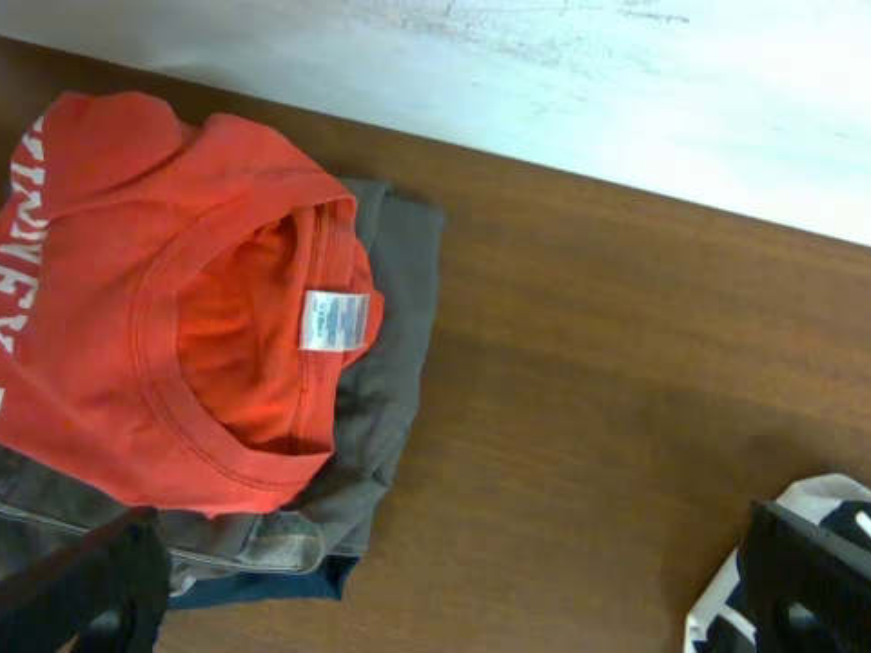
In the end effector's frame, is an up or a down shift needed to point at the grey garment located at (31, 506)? Down.
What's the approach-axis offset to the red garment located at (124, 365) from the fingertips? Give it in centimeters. Approximately 20.0 centimeters.
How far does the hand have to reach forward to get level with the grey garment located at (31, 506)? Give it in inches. Approximately 6.7 inches.
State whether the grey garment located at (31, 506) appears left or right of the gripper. Left.
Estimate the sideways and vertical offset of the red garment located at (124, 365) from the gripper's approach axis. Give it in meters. Left 0.178 meters / down 0.083 meters.
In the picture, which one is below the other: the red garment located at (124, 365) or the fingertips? The fingertips.
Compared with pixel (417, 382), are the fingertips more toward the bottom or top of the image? Bottom.
